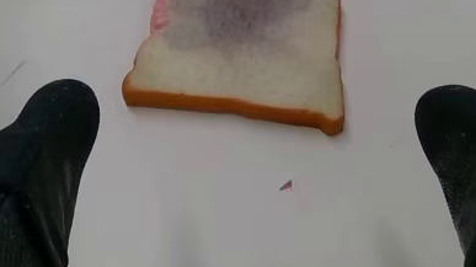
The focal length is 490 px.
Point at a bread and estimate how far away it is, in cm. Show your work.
Position in the image: (240, 25)
Edges: (151, 13), (341, 41)
Size in pixels = √((341 - 151)² + (41 - 13)²) = 192 px
Real size ≈ 10.5 cm
Distance from the camera = focal length × real size / size in pixels = 490 × 10.5 / 192 = 26.8 cm
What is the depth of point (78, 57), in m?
0.264
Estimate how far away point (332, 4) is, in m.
0.273
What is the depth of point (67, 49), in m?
0.268
